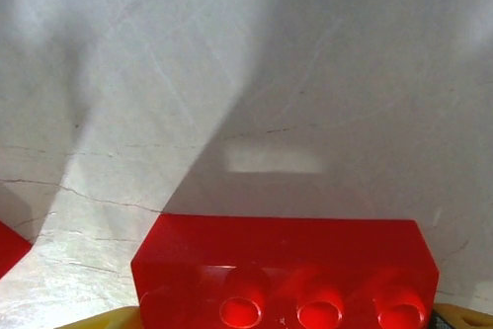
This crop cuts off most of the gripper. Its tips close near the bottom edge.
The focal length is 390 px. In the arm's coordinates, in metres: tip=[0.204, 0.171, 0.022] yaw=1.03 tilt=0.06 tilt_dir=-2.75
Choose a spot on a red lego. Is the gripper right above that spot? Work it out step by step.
Red lego: at (320, 297)
Spot straight below the gripper: (284, 326)
Offset right in the image ≈ 0.007 m
Offset up in the image ≈ 0.017 m
Image right, in the arm's axes = (cos(yaw), sin(yaw)) = (cos(1.03), sin(1.03)) = (0.515, 0.857)
Image up, in the arm's axes = (-sin(yaw), cos(yaw)) = (-0.857, 0.515)
Move = offset right × image right + offset up × image up = 0.007 × (0.515, 0.857) + 0.017 × (-0.857, 0.515) = (-0.011, 0.015) m
Target = tip + move = (0.204, 0.171) + (-0.011, 0.015) = (0.193, 0.186) m
Distance to move = √((-0.011)² + 0.015²) = 0.019 m
Lined up (within 0.02 m)? 0.019 < 0.02, so yes
